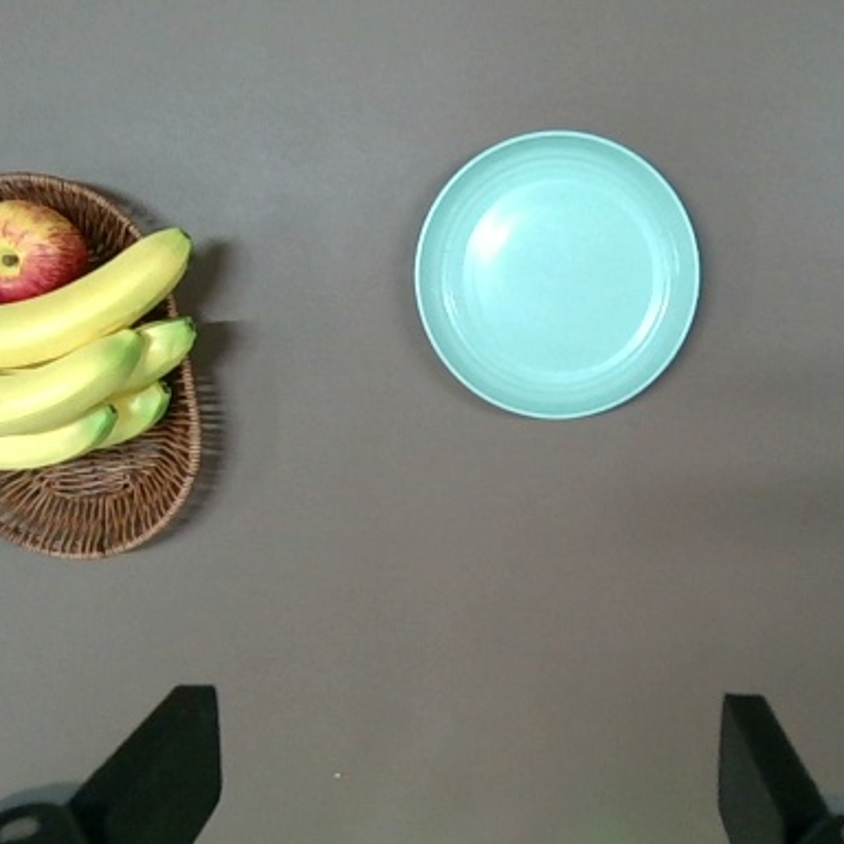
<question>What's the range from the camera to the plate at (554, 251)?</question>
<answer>About 610 millimeters.</answer>
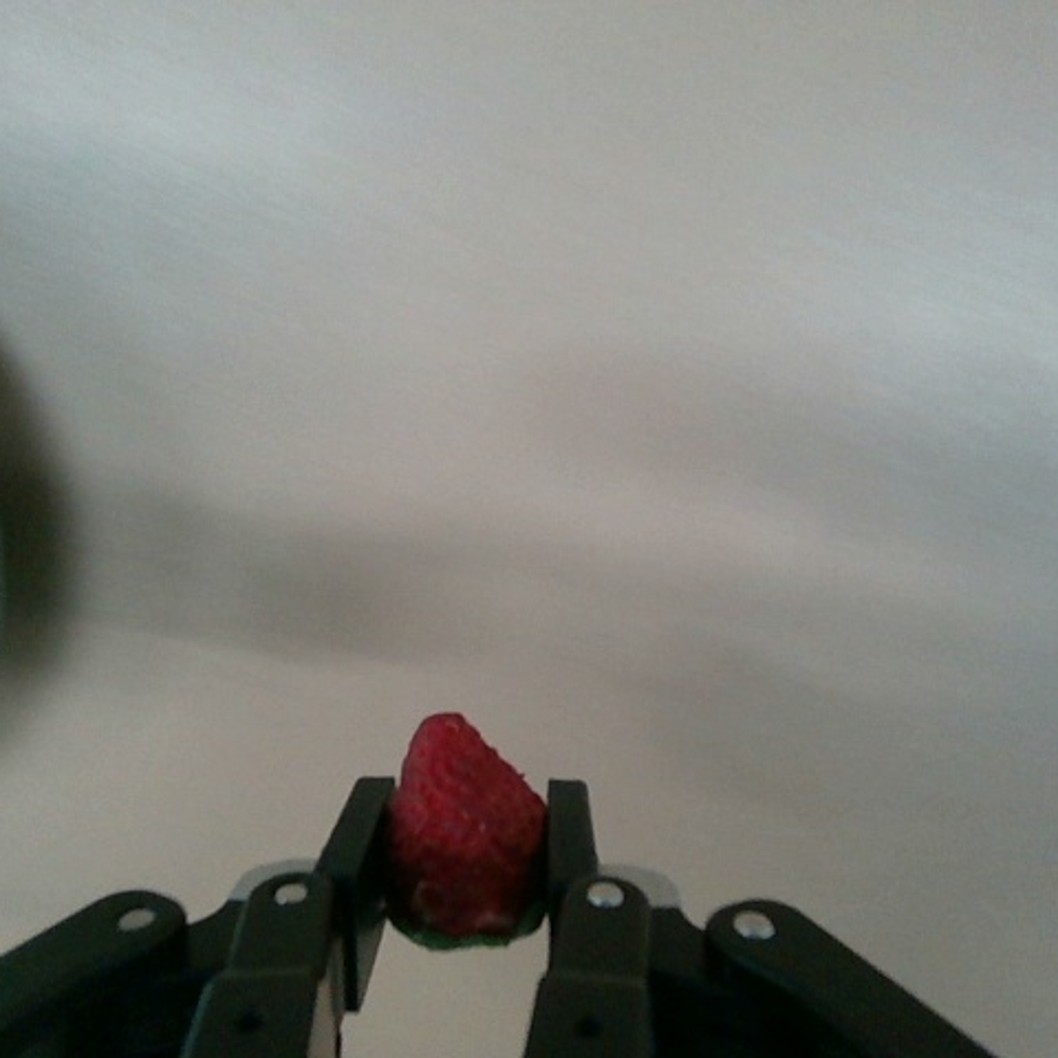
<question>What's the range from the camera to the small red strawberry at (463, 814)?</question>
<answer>About 135 millimeters.</answer>
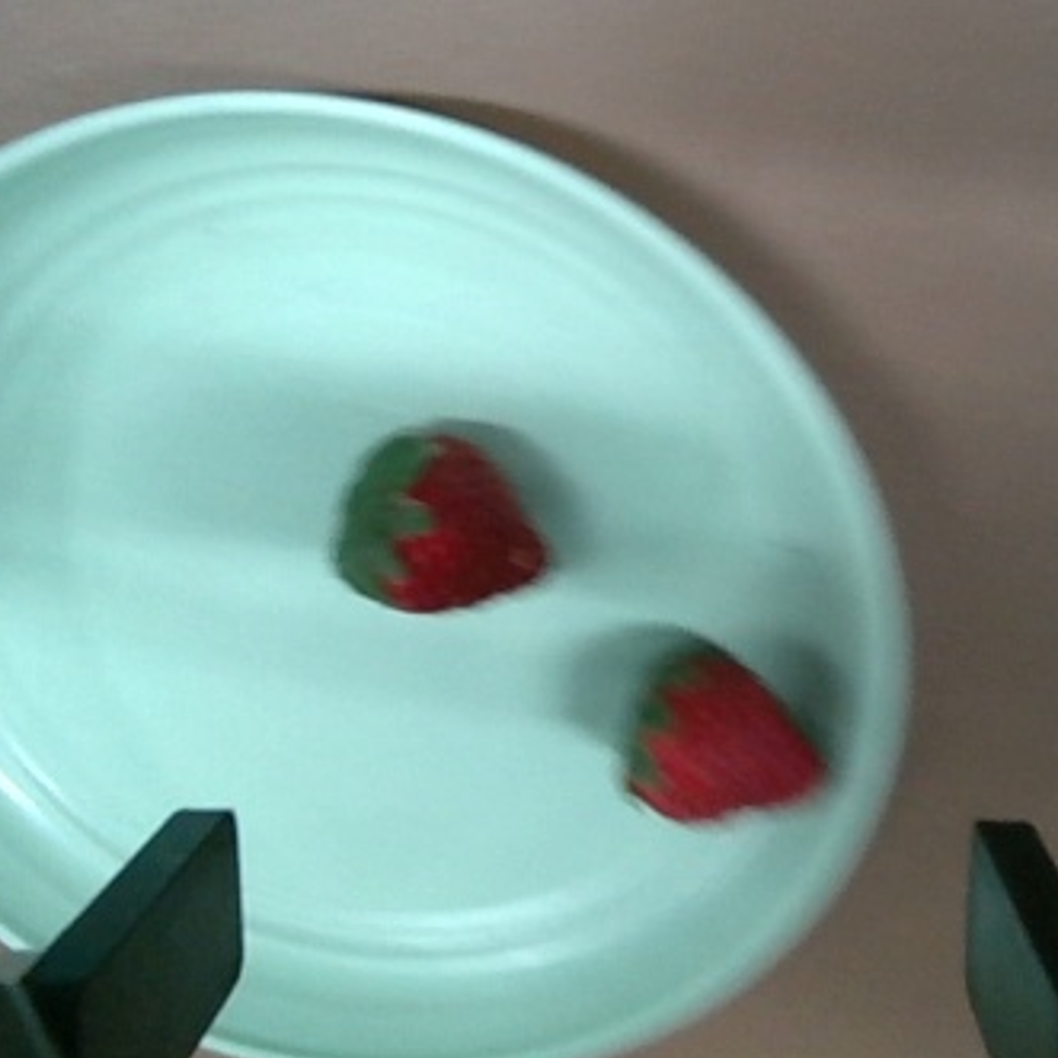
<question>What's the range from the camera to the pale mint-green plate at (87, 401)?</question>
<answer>About 224 millimeters.</answer>
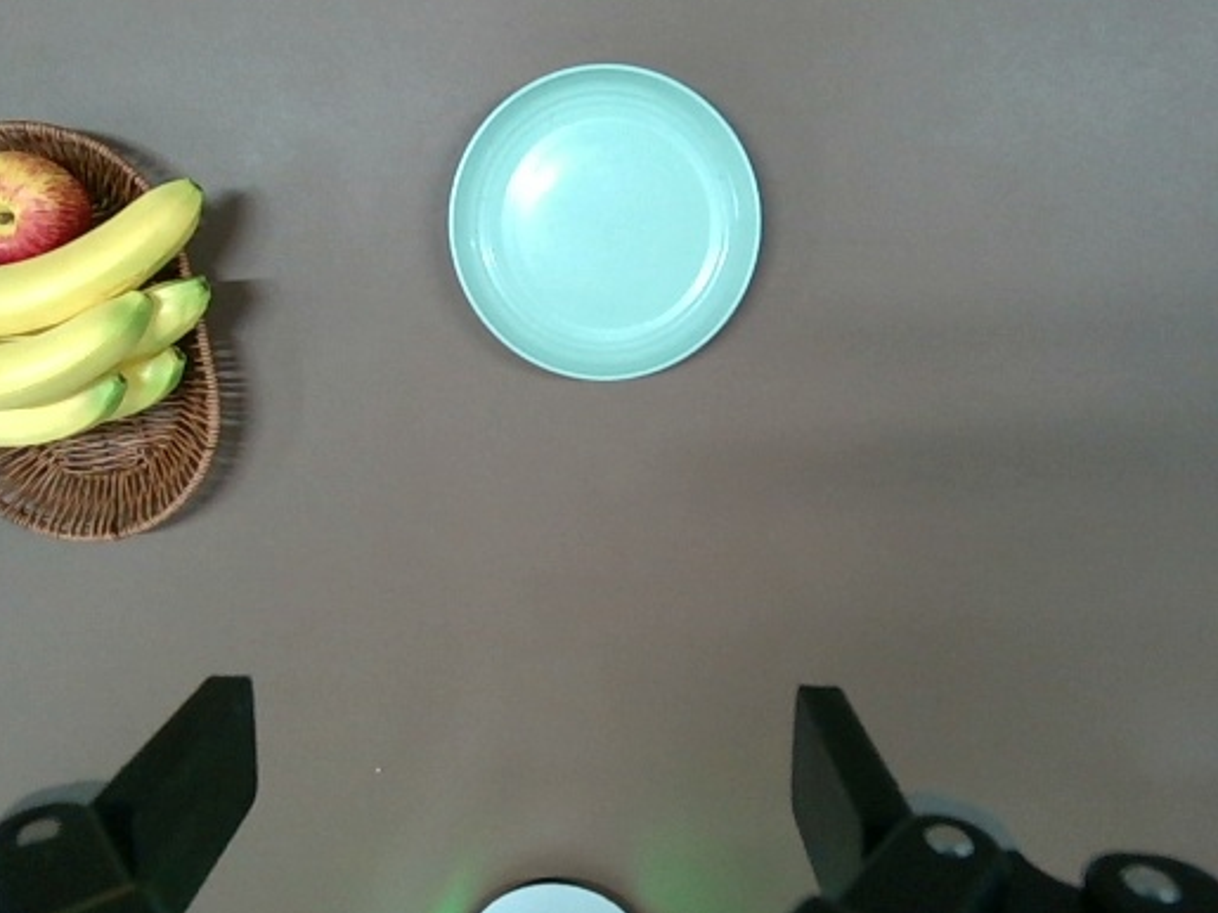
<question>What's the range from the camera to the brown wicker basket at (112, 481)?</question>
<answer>About 642 millimeters.</answer>
